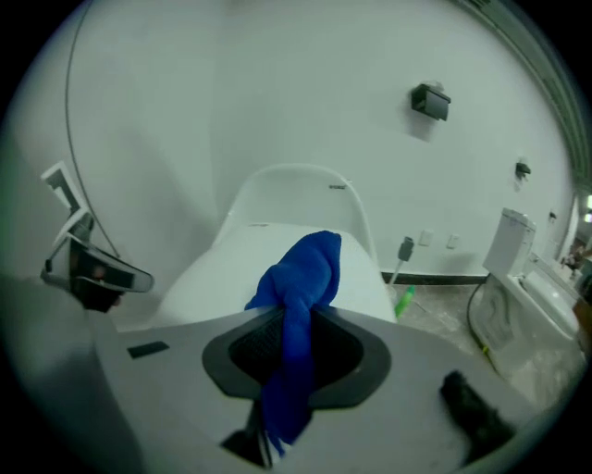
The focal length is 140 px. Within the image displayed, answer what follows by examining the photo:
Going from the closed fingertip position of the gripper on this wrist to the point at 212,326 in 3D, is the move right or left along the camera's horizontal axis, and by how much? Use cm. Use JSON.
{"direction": "left", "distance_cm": 3.8}

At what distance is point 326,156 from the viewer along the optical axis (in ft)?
1.949

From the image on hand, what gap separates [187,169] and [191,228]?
0.301 m

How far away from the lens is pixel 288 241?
0.318m

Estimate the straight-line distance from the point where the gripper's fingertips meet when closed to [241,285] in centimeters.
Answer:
13.4

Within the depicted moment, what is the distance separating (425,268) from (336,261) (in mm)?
1053

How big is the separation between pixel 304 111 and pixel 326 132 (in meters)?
0.143

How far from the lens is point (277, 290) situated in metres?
0.103

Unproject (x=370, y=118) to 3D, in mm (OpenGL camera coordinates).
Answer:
(331, 537, -482)

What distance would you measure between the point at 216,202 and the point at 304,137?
2.059 ft

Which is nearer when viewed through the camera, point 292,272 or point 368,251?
point 292,272

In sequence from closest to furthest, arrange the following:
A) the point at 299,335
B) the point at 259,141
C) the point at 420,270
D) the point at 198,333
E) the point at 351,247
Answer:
1. the point at 198,333
2. the point at 299,335
3. the point at 351,247
4. the point at 259,141
5. the point at 420,270

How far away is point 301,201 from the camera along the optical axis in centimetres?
41.7

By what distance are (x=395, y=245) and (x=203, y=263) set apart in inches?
34.85

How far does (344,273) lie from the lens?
9.28 inches

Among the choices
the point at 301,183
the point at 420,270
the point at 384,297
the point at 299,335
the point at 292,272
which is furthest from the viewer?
the point at 420,270

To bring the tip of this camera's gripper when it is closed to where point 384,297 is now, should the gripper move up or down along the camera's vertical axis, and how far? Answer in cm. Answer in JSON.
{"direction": "down", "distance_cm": 4.9}

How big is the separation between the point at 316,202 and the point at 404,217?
1.843ft

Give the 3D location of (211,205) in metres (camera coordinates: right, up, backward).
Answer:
(-0.525, 0.185, -0.759)

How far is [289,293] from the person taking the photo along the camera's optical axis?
98mm

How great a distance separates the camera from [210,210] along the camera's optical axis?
756mm

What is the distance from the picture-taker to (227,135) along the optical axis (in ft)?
1.988

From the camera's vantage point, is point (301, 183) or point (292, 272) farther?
point (301, 183)

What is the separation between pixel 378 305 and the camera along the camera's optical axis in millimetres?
182

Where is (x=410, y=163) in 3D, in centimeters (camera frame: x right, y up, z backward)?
(54.8, 35.3, -52.8)

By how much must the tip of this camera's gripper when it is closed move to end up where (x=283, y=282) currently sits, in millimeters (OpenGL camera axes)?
(-4, 17, 3)

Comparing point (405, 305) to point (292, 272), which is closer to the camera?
point (292, 272)
